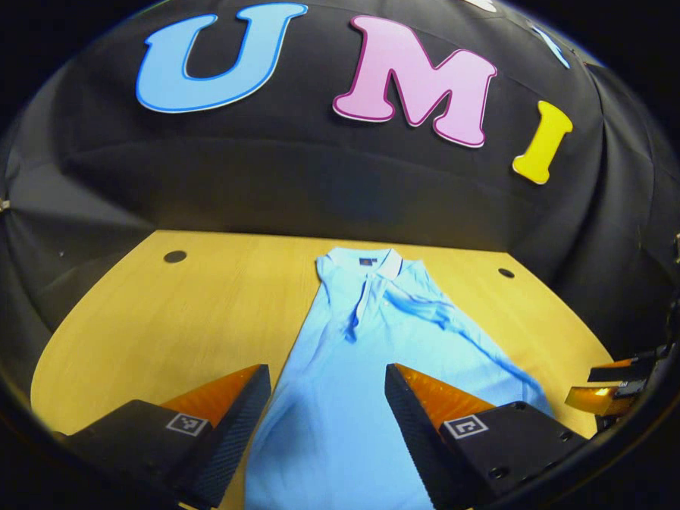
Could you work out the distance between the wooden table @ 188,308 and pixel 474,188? 63.3 centimeters
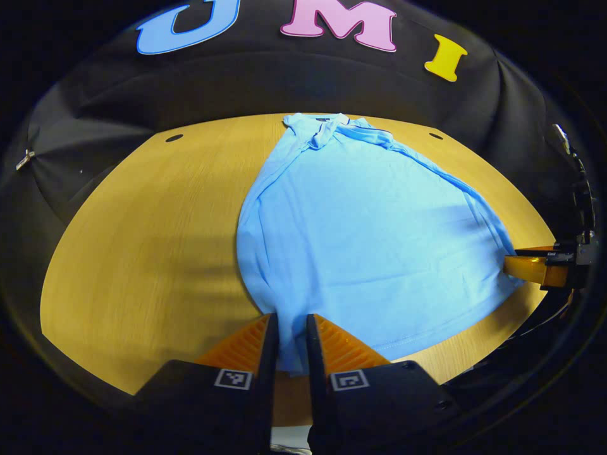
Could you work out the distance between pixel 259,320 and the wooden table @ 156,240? 15.8 centimeters
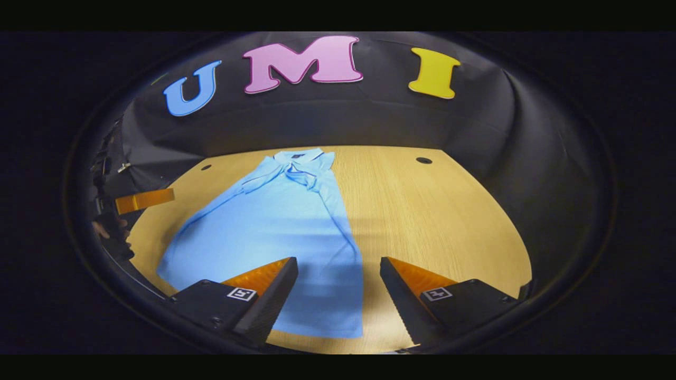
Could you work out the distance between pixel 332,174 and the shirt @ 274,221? 21.5 centimeters
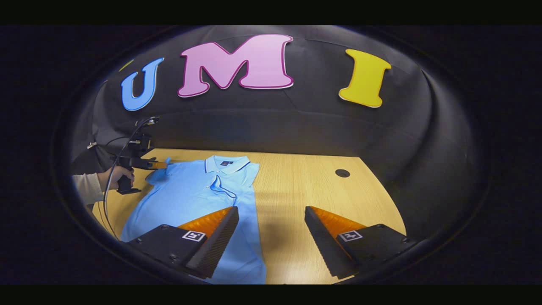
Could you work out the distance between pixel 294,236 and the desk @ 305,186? 18.7 centimeters
